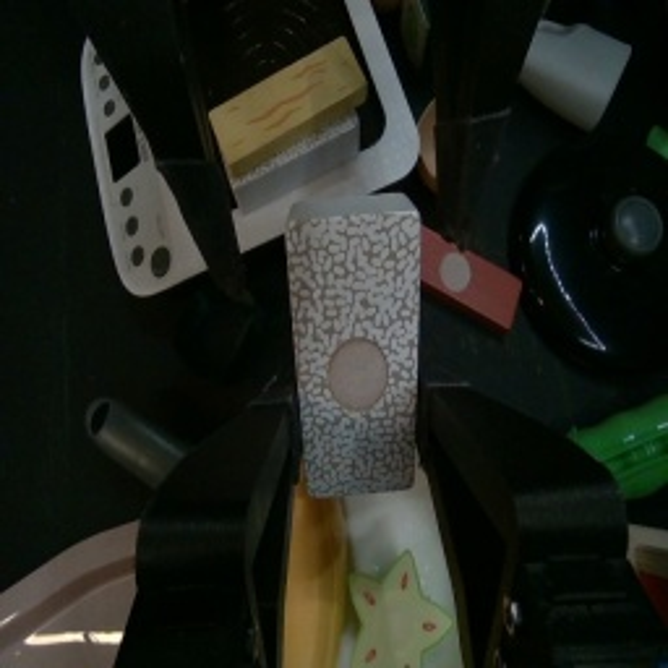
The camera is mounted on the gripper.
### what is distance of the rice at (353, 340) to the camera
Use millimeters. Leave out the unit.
118

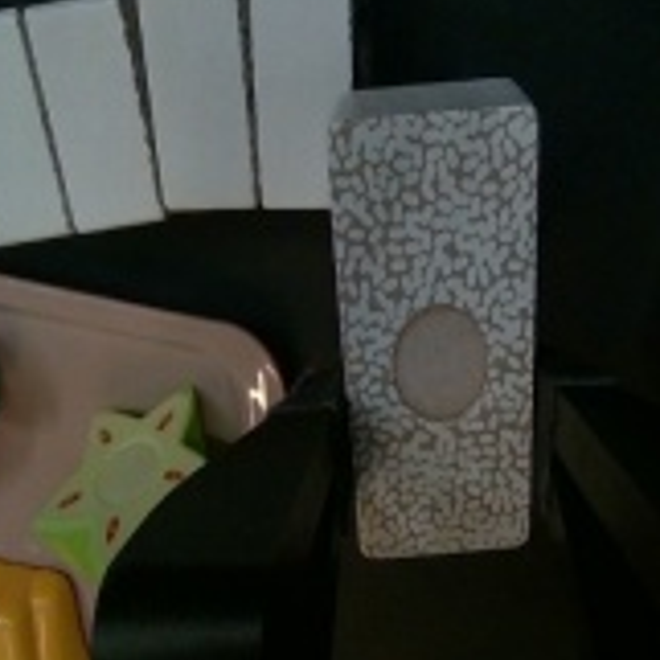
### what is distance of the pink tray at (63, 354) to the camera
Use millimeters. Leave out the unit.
202

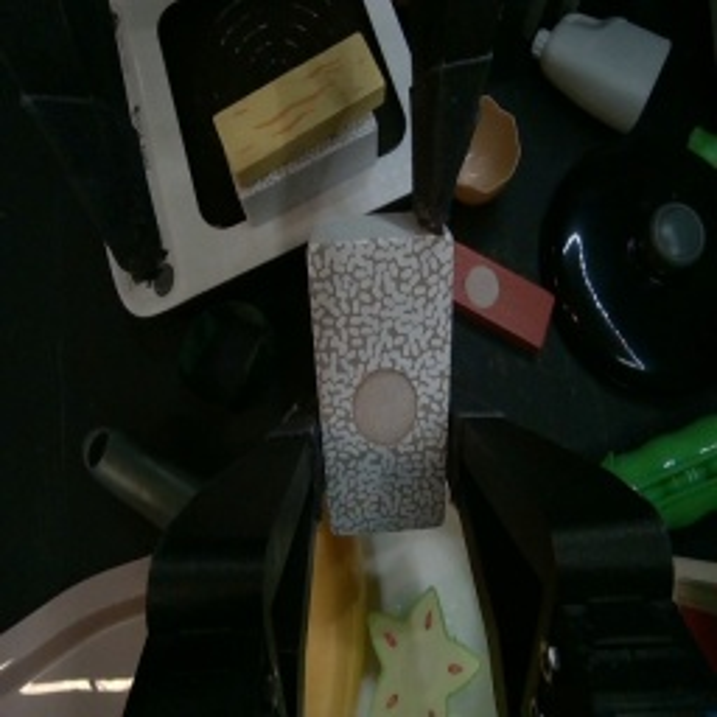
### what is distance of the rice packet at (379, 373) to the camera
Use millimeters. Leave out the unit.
119

